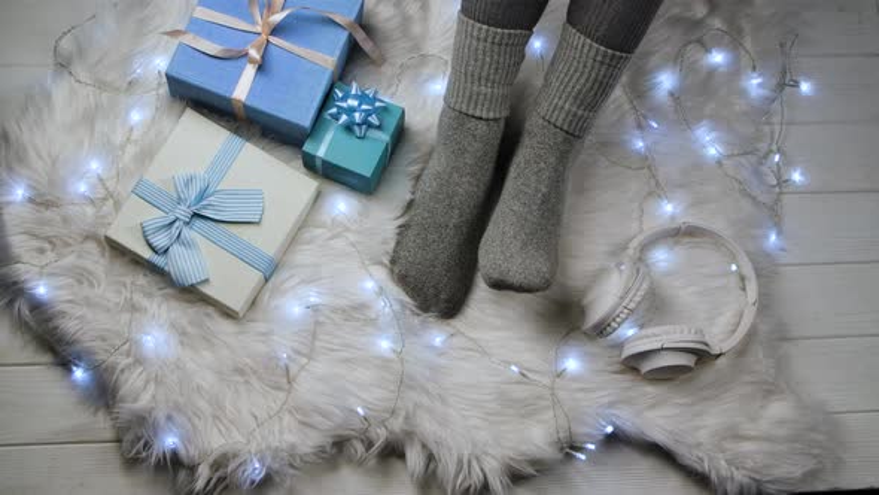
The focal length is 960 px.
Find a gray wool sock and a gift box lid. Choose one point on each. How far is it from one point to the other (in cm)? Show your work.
Gray wool sock: pixel (459, 170), depth ≈ 107.7 cm
Gift box lid: pixel (240, 176), depth ≈ 108.4 cm
Difference in the image plane ≈ 24.6 cm
Depth difference = 108.4 − 107.7 = 0.7 cm
Straight-line distance = √(difference in the image plane² + depth difference²) = √(24.6² + 0.7²) = 24.6 cm
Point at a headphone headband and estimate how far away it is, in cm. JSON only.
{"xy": [736, 255], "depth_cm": 110.1}
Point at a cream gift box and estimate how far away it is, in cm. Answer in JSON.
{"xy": [227, 203], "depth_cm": 106.8}
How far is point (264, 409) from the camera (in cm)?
105.4
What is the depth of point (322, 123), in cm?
108.7
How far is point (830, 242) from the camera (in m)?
1.166
